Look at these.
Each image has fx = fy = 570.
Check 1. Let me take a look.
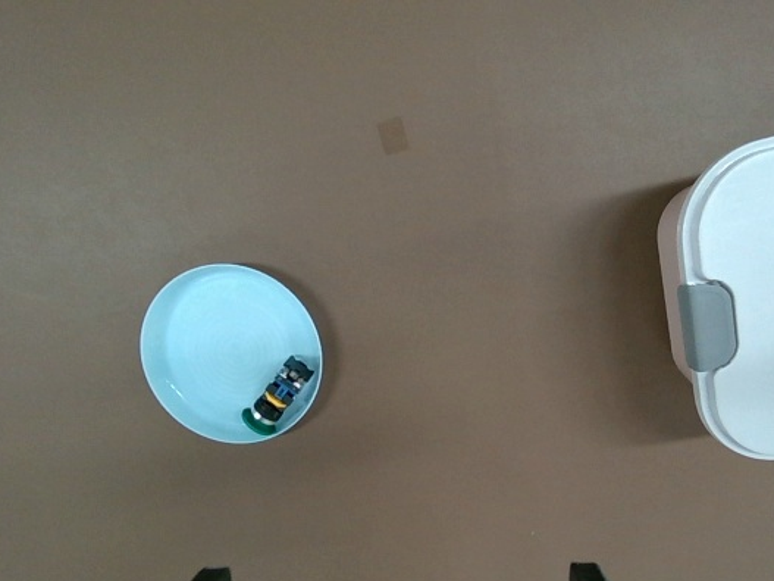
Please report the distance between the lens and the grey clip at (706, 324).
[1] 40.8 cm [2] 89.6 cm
1

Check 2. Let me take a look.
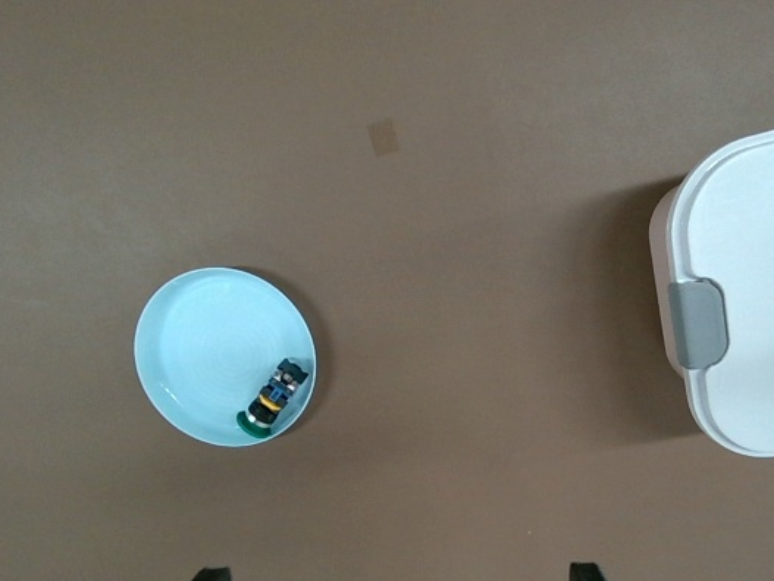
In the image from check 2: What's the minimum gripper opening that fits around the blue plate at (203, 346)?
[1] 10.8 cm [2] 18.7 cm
2

